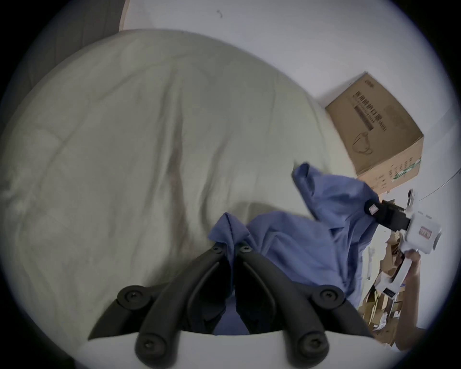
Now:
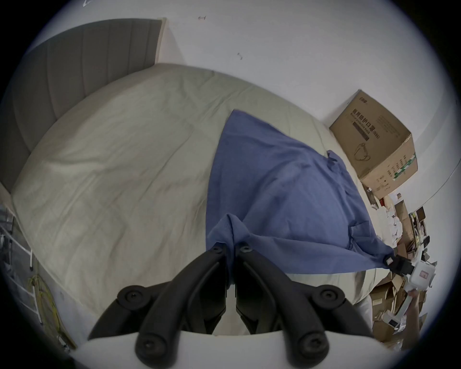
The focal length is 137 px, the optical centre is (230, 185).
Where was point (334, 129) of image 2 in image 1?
[331, 110]
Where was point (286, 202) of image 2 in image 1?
hidden
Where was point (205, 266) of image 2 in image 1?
on the gripper
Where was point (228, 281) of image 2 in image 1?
on the gripper
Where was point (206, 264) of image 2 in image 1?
on the gripper
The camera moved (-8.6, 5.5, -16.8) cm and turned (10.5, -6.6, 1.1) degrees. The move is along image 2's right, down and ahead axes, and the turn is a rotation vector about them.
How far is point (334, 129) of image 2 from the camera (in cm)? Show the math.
Match in image 1: (331, 110)
Lens distortion: too large to triangulate
Depth by eye ≈ 89.3 cm
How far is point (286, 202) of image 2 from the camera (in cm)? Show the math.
Match in image 1: hidden, so can't triangulate
Depth by eye ≈ 26.0 cm
